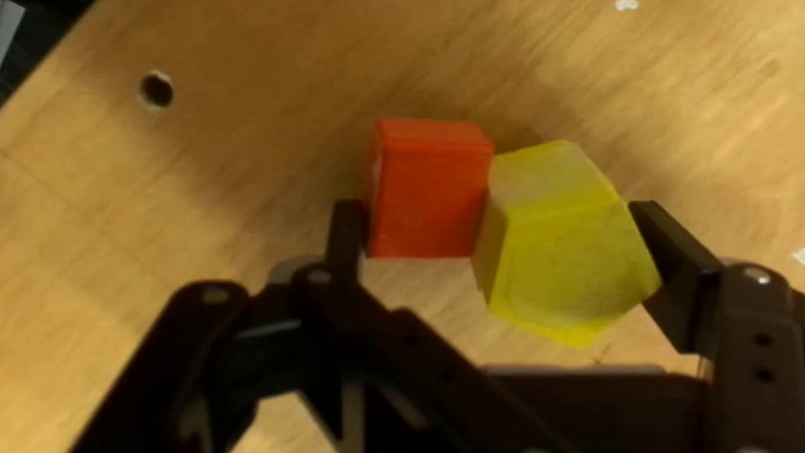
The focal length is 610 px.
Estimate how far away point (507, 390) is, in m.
0.080
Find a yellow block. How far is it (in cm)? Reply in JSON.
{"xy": [564, 246], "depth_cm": 13.6}
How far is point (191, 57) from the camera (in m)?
0.161
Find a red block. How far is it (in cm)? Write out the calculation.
Pixel: (430, 198)
Endpoints: (427, 257), (434, 121)
Size in the image = sqrt((434 - 427)^2 + (257 - 121)^2) = 136 px
Actual size: about 3.4 cm
Distance = focal length * actual size / size in the image = 610 * 3.4 / 136 = 15.2 cm
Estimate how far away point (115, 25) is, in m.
0.157
